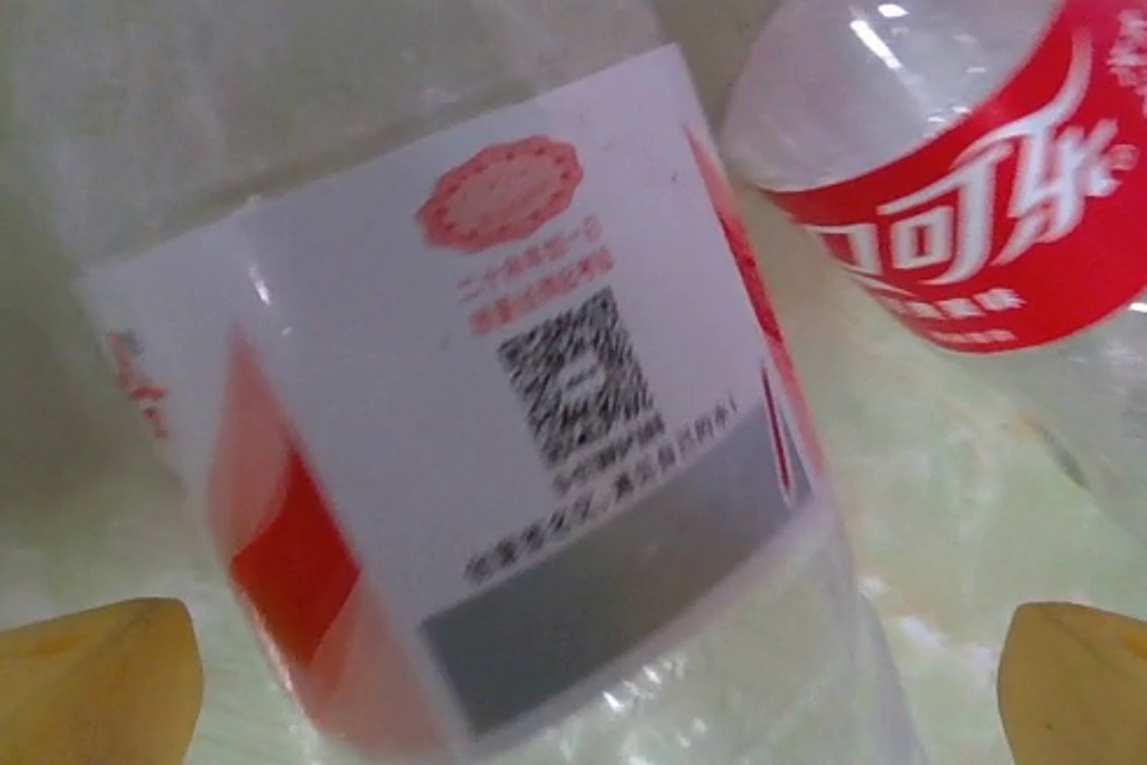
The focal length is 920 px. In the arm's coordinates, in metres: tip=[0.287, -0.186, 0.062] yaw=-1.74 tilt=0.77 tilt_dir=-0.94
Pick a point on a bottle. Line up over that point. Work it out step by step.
Bottle: at (938, 61)
Going straight down, the gripper lands at: (421, 512)
Gap right in the picture ≈ 0.043 m
Gap up in the picture ≈ 0.060 m
Picture right, in the arm's axes = (cos(yaw), sin(yaw)) = (cos(-1.74), sin(-1.74)) = (-0.168, -0.986)
Picture up, in the arm's axes = (-sin(yaw), cos(yaw)) = (0.986, -0.168)
Move = gap right × picture right + gap up × picture up = 0.043 × (-0.168, -0.986) + 0.060 × (0.986, -0.168) = (0.052, -0.052) m
Goal = tip + move = (0.287, -0.186) + (0.052, -0.052) = (0.339, -0.238) m
Length of the move = √(0.052² + (-0.052)²) = 0.074 m
Lined up before moving (within 0.02 m)? 0.074 ≥ 0.02, so no
